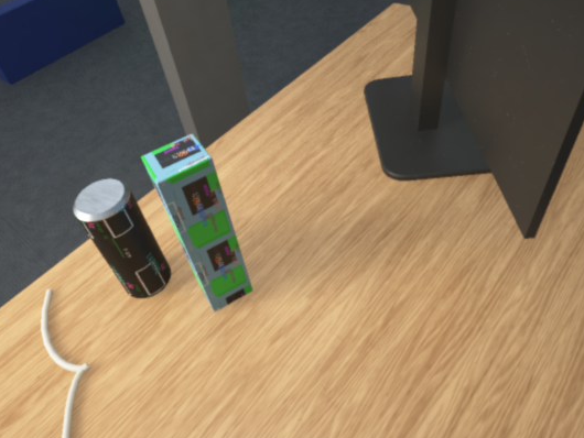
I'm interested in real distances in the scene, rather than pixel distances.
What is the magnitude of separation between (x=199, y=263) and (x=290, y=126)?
12.50 inches

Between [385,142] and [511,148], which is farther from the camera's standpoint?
[385,142]

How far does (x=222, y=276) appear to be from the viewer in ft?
1.415

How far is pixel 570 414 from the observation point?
372 millimetres

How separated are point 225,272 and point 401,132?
0.315 m

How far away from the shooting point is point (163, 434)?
38.7 cm

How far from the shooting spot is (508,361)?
402 mm

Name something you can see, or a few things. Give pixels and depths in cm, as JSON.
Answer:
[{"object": "box", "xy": [199, 218], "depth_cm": 36.9}, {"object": "can", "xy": [122, 237], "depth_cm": 40.6}, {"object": "monitor", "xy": [514, 18], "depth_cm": 35.6}]

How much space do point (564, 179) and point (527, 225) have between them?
20.3cm

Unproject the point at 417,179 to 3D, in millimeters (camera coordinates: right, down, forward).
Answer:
(147, -47, 552)

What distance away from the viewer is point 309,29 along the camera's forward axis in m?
2.678

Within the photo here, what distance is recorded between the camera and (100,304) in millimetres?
481

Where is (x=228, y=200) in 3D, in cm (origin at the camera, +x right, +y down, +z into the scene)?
(-8.2, -2.3, 56.6)

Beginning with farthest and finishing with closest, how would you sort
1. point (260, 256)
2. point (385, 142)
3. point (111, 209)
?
point (385, 142), point (260, 256), point (111, 209)

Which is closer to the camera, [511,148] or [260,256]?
[511,148]

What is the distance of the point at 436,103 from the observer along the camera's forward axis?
0.570 m

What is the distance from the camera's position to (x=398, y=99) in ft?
2.137

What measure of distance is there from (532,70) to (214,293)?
0.325 m
